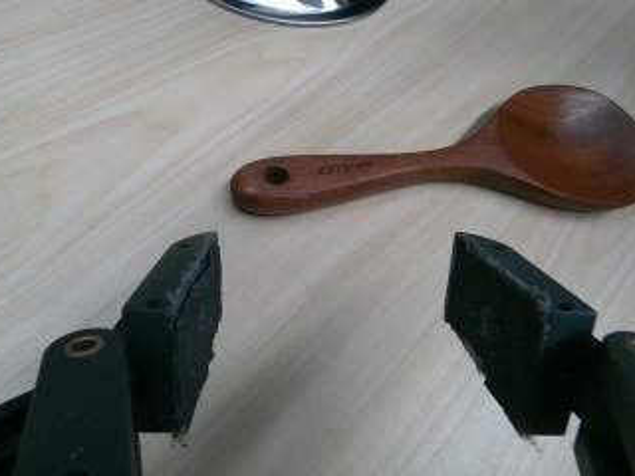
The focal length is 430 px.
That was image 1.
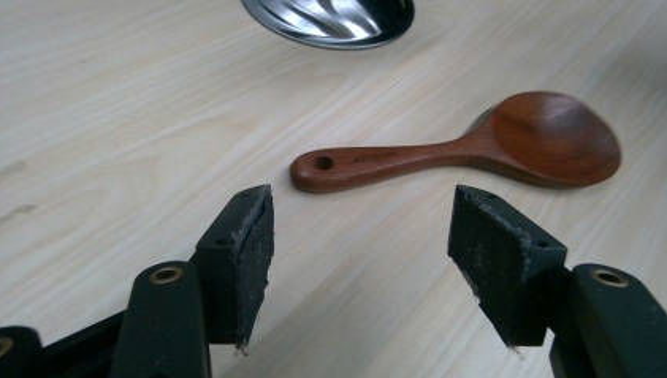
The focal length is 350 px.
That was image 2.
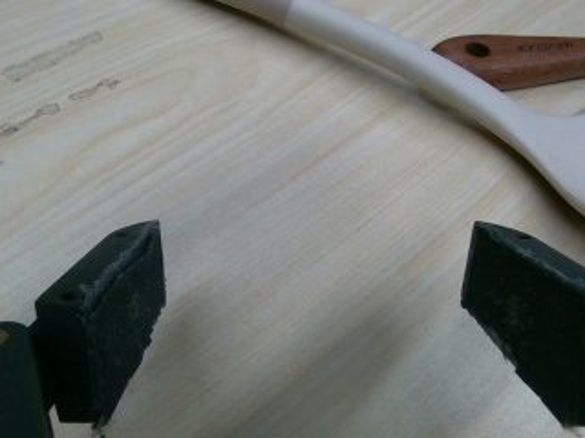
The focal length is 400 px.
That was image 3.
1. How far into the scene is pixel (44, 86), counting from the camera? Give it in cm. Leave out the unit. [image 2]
19.8
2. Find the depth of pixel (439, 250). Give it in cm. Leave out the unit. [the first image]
18.3
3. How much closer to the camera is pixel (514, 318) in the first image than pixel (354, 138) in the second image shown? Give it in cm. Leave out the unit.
13.2
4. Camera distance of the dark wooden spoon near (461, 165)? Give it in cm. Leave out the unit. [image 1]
19.3
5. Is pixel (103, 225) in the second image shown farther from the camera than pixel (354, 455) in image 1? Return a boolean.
True
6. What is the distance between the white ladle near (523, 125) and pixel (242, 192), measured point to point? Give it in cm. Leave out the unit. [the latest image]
10.5
